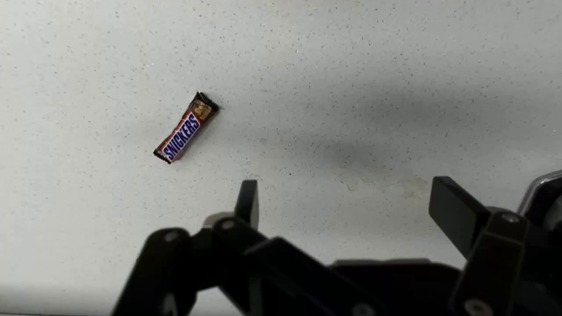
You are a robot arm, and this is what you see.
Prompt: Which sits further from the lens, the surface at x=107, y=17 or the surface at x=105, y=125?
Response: the surface at x=105, y=125

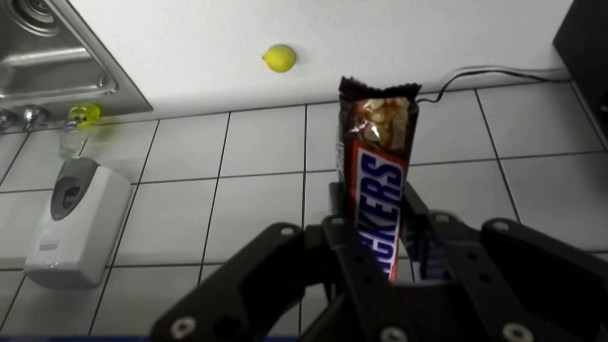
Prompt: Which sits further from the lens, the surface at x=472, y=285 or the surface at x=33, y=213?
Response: the surface at x=33, y=213

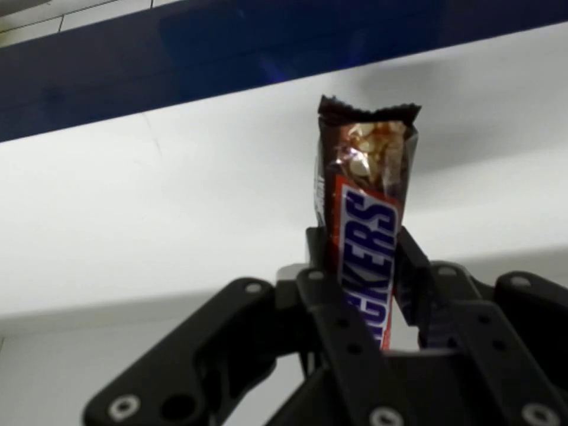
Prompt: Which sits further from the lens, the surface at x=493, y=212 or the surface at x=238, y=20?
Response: the surface at x=493, y=212

